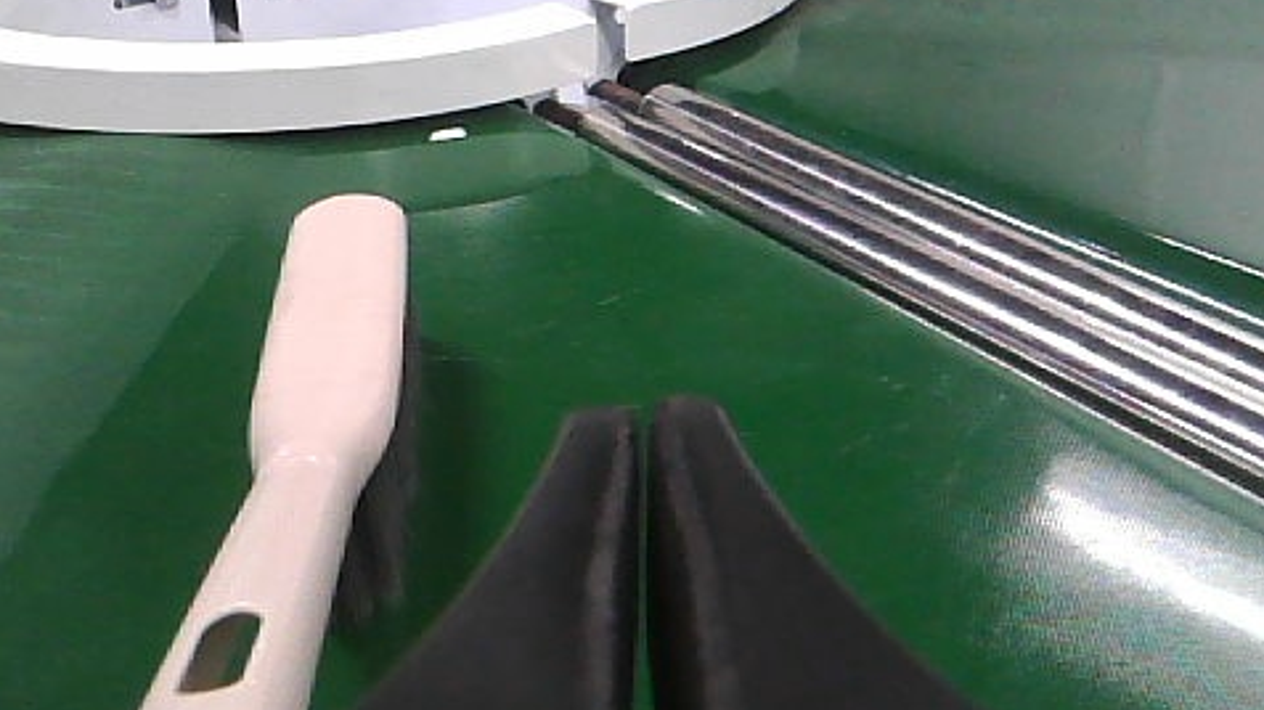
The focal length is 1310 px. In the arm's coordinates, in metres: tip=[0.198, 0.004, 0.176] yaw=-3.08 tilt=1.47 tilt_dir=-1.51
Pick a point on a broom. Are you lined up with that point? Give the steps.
Broom: at (300, 478)
Spot straight below the gripper: below the image
Gap right in the image ≈ -0.070 m
Gap up in the image ≈ 0.132 m
Image right, in the arm's axes = (cos(yaw), sin(yaw)) = (cos(-3.08), sin(-3.08)) = (-0.998, -0.062)
Image up, in the arm's axes = (-sin(yaw), cos(yaw)) = (0.062, -0.998)
Move = gap right × image right + gap up × image up = -0.070 × (-0.998, -0.062) + 0.132 × (0.062, -0.998) = (0.078, -0.127) m
Goal = tip + move = (0.198, 0.004) + (0.078, -0.127) = (0.276, -0.123) m
Length of the move = √(0.078² + (-0.127)²) = 0.149 m
Lined up (within 0.02 m)? 0.149 ≥ 0.02, so no
